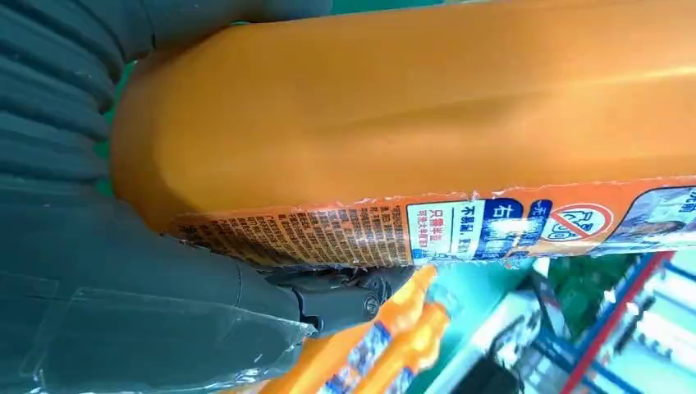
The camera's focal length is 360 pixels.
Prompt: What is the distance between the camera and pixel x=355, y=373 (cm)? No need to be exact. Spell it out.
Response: thirty-six centimetres

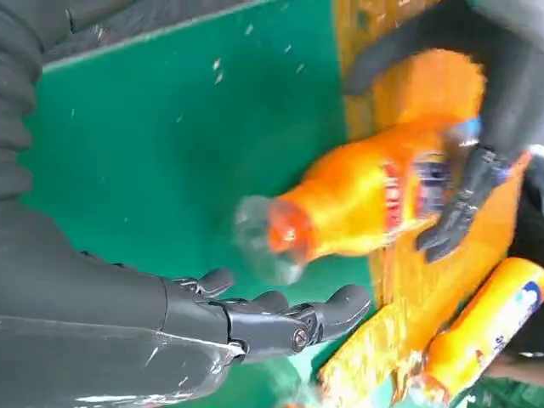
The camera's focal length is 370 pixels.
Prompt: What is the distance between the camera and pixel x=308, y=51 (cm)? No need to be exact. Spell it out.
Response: twenty-six centimetres

